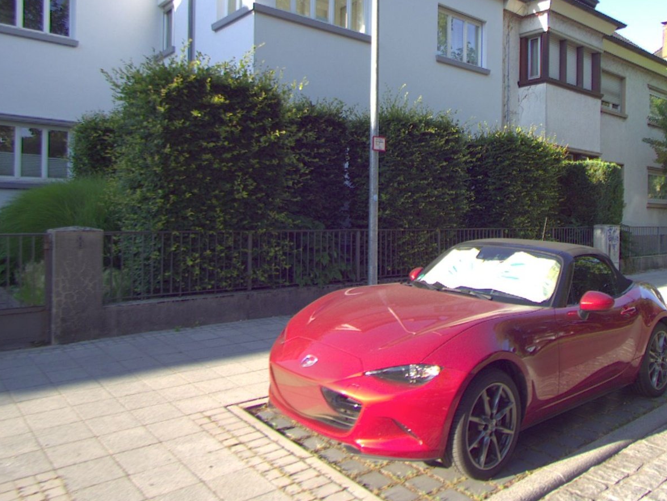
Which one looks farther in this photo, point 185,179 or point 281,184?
point 281,184

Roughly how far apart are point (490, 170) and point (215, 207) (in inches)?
246

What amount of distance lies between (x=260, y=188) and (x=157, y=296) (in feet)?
5.92

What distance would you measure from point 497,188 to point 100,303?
7.59 metres

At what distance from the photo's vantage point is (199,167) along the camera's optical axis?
21.9ft

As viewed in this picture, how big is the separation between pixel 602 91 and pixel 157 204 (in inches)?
587

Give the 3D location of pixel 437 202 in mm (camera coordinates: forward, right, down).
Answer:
(9355, 1735, -773)

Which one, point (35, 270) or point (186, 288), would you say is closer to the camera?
point (35, 270)

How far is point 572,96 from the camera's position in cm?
1565

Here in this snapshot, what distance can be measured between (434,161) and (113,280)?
17.5 feet

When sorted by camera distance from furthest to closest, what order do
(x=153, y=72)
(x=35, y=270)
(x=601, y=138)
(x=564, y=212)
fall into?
(x=601, y=138) > (x=564, y=212) > (x=153, y=72) > (x=35, y=270)

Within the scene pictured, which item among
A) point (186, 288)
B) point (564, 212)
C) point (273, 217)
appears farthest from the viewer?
point (564, 212)

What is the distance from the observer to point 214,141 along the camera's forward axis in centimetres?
670

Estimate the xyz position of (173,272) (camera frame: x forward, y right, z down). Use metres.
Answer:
(6.66, -1.86, 0.24)

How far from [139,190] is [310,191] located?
3.13 meters

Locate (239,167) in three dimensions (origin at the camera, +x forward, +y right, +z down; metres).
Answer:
(6.98, -1.17, -0.99)

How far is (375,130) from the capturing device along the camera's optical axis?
352 inches

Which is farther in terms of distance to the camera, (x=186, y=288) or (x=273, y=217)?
(x=273, y=217)

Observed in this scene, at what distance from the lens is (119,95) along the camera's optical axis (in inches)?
267

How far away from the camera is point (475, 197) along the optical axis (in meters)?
11.4

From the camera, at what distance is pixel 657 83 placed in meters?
21.0

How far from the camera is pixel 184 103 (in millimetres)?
6470

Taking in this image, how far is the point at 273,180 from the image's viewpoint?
7.29 m
